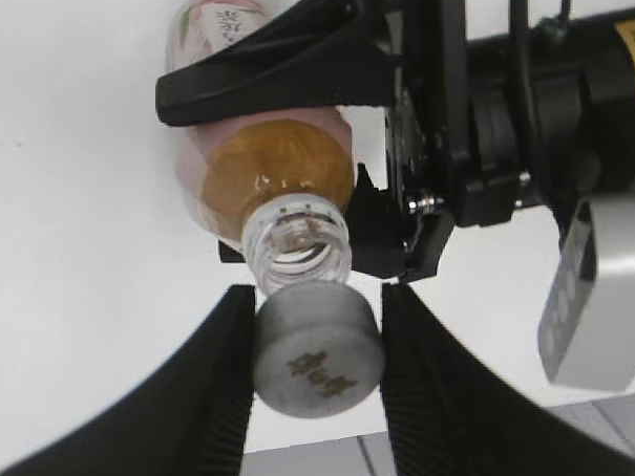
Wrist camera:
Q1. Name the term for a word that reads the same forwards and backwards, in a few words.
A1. A palindrome

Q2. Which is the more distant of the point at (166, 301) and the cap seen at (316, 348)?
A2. The point at (166, 301).

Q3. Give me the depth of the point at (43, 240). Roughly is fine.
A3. Approximately 0.34m.

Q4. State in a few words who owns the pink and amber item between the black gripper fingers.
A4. Can't tell from the photo

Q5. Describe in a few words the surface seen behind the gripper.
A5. A plain, pale, flat surface

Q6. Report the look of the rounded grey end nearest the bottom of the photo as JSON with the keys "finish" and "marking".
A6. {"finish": "smooth", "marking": "small darker patches"}

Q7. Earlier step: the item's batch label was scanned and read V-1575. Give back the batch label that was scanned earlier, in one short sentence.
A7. The scanned batch label was V-1575.

